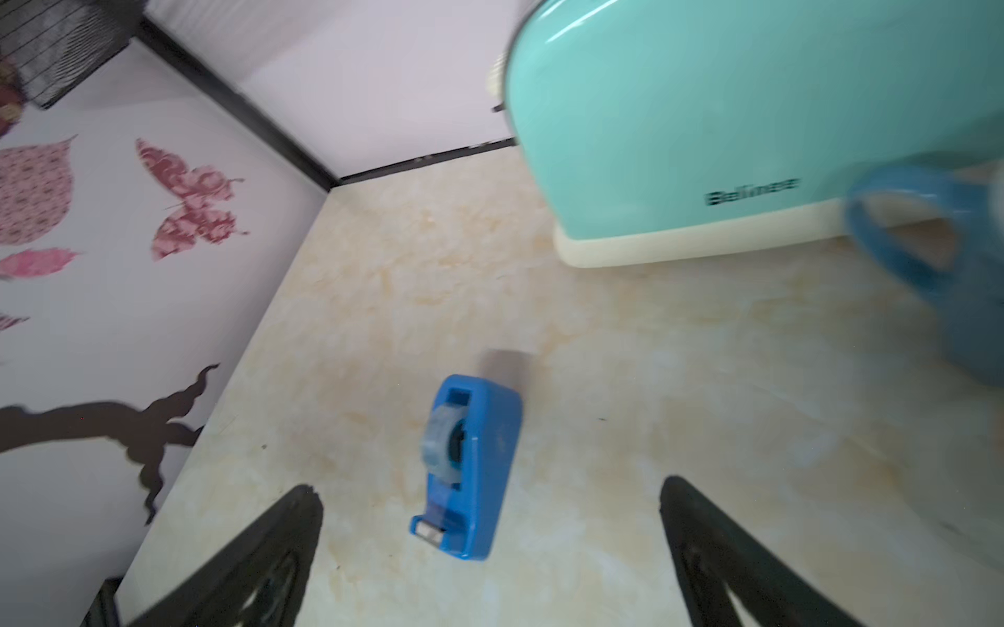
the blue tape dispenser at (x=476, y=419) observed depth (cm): 26
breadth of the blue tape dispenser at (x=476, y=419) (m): 0.07
